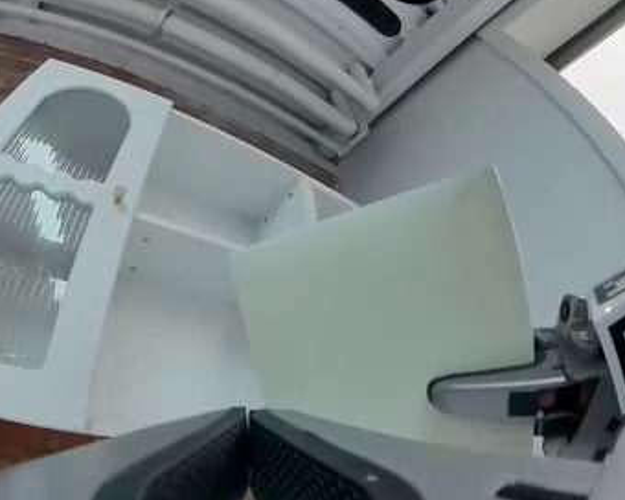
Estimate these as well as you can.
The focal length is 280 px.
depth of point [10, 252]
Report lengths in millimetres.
about 220 millimeters
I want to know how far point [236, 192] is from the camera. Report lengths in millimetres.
about 789 millimeters
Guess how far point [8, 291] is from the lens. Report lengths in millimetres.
about 203 millimeters
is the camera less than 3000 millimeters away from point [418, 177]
yes
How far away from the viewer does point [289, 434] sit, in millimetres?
about 80 millimeters
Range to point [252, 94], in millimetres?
about 1175 millimeters
